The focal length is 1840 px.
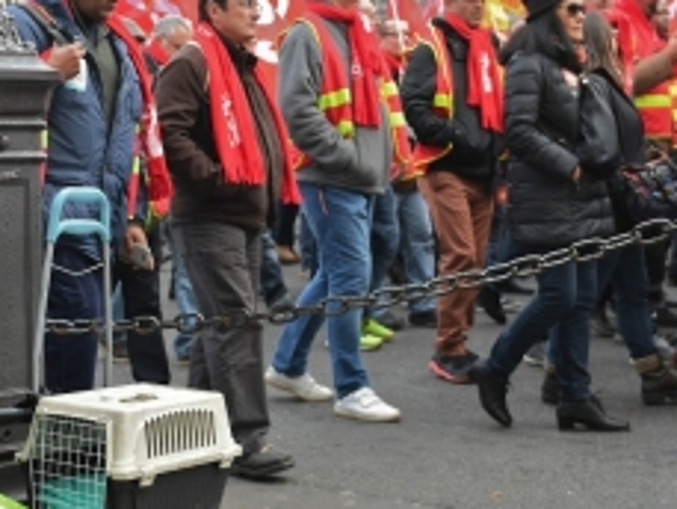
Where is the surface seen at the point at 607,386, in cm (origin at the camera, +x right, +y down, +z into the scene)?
(132, 65, 920)

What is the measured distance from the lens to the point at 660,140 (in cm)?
1118

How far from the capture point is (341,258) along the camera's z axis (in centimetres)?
827

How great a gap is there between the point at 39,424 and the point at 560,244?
3.40 metres

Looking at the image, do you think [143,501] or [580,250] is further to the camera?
[580,250]

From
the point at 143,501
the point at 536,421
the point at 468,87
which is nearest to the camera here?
the point at 143,501

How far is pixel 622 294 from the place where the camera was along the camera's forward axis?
8.63 m

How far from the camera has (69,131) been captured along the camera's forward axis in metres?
6.29

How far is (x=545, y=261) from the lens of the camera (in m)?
5.61

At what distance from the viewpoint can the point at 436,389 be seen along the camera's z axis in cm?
907

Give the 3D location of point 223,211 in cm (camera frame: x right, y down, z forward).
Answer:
(-44, -16, 703)

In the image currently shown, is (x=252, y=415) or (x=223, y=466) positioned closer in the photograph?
(x=223, y=466)

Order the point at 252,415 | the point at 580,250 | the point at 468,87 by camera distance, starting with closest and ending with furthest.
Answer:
1. the point at 580,250
2. the point at 252,415
3. the point at 468,87

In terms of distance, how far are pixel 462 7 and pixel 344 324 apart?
8.17 ft

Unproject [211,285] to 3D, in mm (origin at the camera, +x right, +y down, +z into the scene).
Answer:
(-481, 117, 6955)

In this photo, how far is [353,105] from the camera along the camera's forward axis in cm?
838

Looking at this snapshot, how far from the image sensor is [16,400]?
517 cm

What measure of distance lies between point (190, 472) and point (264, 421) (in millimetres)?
1834

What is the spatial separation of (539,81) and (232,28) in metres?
1.53

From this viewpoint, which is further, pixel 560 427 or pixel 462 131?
pixel 462 131

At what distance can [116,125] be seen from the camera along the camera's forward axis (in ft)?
21.3

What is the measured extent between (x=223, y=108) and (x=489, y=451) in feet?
5.73

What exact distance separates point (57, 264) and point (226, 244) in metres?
1.13
